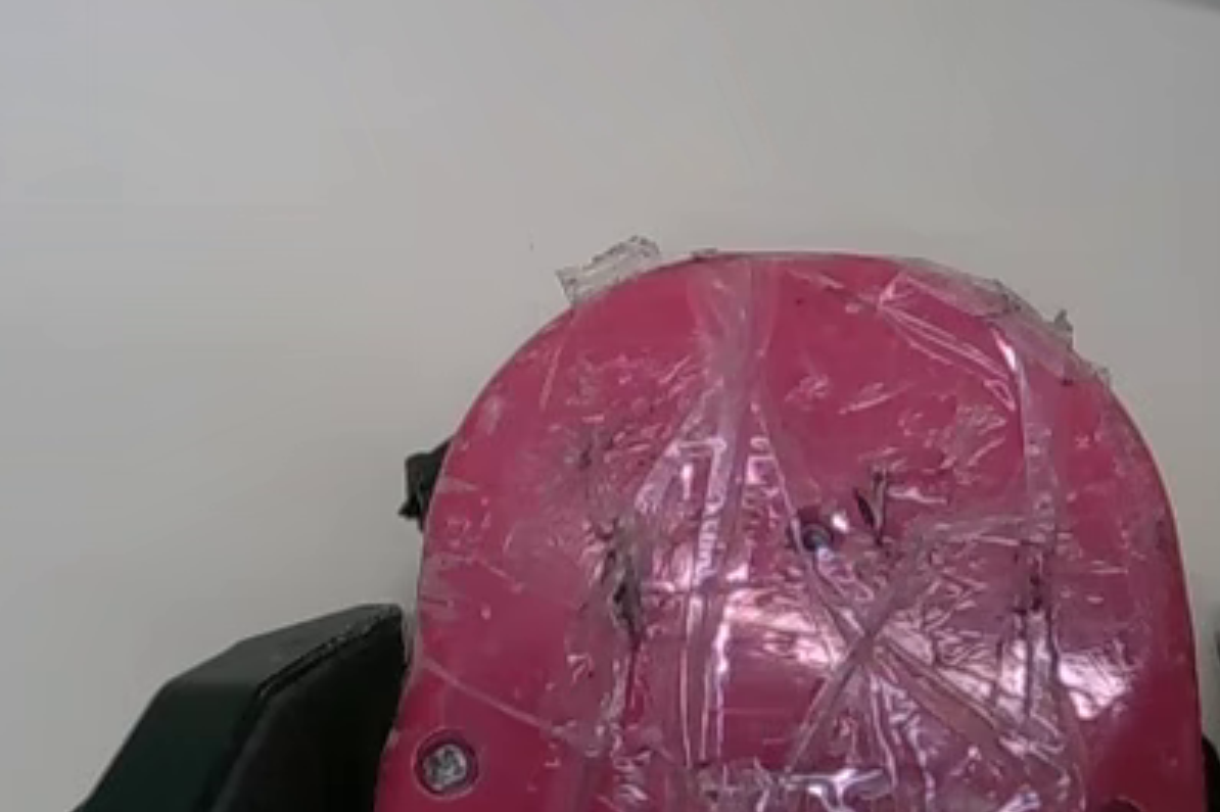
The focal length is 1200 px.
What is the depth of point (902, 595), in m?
0.082
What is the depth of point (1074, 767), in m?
0.077
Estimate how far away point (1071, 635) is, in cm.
8.1
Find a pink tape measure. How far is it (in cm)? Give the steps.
Position in the image: (789, 599)
Edges: (412, 639), (1185, 579)
Size in the image = √((1185 - 412)² + (639 - 579)²) = 775 px
Actual size ≈ 5.4 cm
Depth = focal length · actual size / size in the image = 1200 · 5.4 / 775 = 8.4 cm
